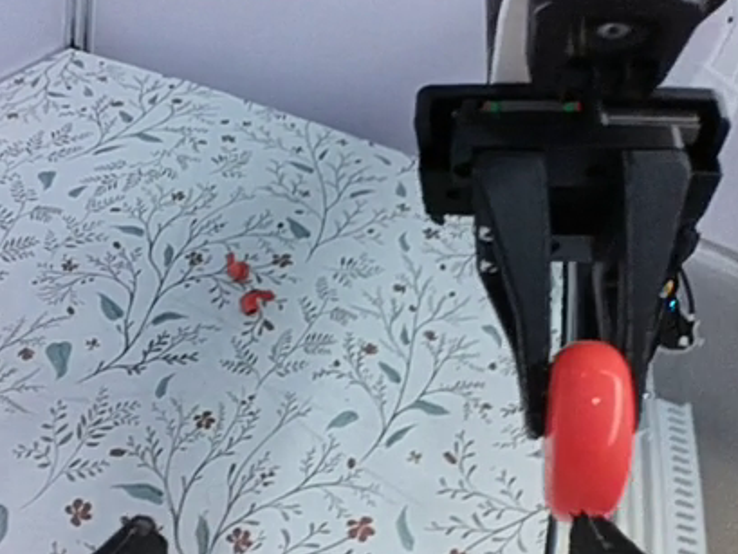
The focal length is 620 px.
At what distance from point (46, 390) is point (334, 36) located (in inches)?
21.26

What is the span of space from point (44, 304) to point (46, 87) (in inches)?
14.98

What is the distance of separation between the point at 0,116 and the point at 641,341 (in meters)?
0.687

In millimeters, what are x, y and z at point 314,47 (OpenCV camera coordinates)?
(-68, -287, 735)

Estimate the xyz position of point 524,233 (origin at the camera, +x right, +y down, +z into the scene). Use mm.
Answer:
(42, -12, 165)

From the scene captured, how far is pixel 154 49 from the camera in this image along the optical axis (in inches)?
31.37

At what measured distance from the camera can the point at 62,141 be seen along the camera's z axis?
58.2 cm

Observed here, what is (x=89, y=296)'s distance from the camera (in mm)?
441

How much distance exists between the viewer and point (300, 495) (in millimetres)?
364

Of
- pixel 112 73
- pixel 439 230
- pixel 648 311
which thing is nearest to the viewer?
pixel 648 311

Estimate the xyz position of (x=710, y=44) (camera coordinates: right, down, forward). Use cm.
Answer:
(27.7, -18.5, 42.1)

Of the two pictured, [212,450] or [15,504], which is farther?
[212,450]

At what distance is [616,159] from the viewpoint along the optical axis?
0.166 metres

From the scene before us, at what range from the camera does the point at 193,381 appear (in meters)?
0.410

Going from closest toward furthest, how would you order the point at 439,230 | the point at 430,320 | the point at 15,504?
the point at 15,504
the point at 430,320
the point at 439,230

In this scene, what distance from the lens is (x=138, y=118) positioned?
2.142 ft

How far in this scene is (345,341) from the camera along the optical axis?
1.553ft

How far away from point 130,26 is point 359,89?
1.153 feet

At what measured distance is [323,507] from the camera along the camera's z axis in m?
0.362

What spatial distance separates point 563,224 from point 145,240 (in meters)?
0.396

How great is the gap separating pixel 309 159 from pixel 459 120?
1.648ft

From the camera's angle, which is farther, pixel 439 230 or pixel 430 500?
pixel 439 230

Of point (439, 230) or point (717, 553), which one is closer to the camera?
point (717, 553)
